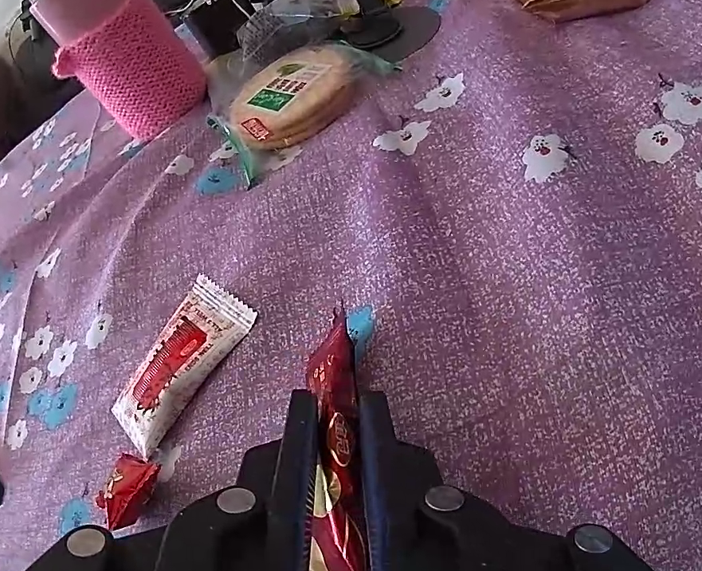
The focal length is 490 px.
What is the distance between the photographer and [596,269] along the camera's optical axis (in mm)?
130

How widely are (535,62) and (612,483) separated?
0.176m

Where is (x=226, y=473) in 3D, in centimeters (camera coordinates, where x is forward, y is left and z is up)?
(15.5, 4.2, -6.4)

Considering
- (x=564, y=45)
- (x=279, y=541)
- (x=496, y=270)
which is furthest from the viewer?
(x=564, y=45)

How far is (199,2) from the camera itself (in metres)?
0.339

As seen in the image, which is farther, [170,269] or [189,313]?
[170,269]

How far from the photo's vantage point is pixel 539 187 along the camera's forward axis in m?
0.153

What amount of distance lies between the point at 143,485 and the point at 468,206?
0.503 feet

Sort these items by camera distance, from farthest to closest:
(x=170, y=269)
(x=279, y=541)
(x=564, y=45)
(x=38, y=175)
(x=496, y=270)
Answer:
(x=38, y=175) → (x=170, y=269) → (x=564, y=45) → (x=496, y=270) → (x=279, y=541)

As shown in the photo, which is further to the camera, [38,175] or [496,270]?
[38,175]

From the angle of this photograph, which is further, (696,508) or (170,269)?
(170,269)

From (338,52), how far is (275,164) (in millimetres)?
83

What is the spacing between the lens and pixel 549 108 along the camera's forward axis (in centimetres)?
17.2

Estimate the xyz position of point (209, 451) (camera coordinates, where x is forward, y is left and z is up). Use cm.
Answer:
(16.1, 4.9, -5.9)

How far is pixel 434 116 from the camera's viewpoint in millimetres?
209

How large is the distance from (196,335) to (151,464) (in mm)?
53

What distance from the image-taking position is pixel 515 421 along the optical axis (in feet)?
0.400

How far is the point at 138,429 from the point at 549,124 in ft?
0.640

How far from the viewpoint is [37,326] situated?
261mm

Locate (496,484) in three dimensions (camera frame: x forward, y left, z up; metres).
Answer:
(0.116, -0.038, -0.051)

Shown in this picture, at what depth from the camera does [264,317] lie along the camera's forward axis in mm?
184

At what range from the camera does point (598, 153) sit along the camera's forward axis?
152 millimetres

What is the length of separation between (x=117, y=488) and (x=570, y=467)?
144 millimetres
